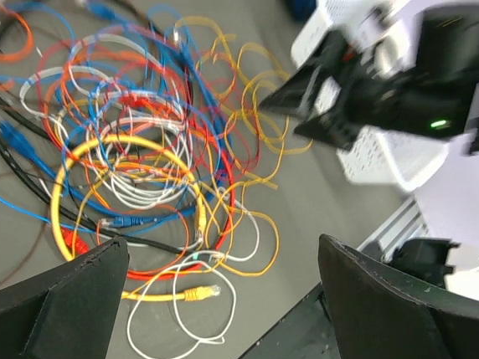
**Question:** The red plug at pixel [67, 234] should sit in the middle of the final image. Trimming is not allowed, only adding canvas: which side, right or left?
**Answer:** Left.

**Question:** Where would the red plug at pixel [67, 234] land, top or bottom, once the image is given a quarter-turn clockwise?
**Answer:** Top.

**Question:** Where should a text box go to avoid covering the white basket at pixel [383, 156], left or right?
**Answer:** Left.

